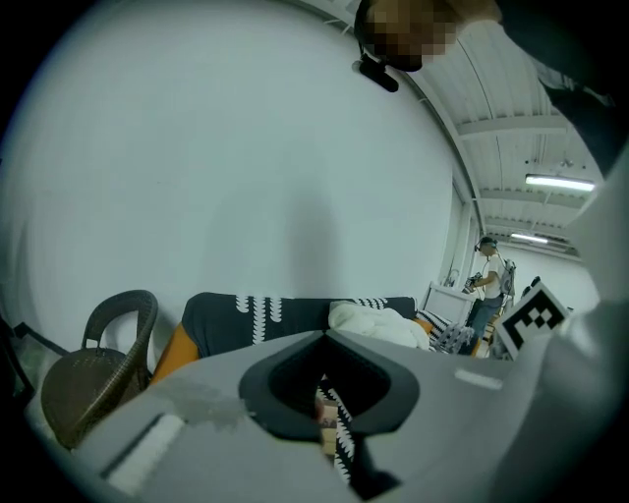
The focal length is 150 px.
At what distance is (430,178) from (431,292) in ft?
3.815

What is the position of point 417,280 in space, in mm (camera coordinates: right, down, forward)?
(835, 221, 1212)

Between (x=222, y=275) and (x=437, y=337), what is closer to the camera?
(x=222, y=275)

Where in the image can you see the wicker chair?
(93, 383)

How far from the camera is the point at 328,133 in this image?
608mm

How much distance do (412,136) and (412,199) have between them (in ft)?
1.945

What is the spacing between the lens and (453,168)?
66.33 inches

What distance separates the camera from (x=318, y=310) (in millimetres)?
638

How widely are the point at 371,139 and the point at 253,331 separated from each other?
1.133 m

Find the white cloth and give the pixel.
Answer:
[377,325]

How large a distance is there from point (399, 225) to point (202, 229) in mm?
1080

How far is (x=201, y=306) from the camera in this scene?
1.321 ft

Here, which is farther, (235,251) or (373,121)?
(373,121)

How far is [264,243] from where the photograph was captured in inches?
21.59

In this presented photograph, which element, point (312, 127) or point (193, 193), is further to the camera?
point (312, 127)

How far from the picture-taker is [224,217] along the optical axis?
462 millimetres

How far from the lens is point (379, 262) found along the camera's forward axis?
0.899 metres

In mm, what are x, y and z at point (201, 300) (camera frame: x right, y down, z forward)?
(-412, 150, 413)

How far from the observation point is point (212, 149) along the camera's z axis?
39.7 cm
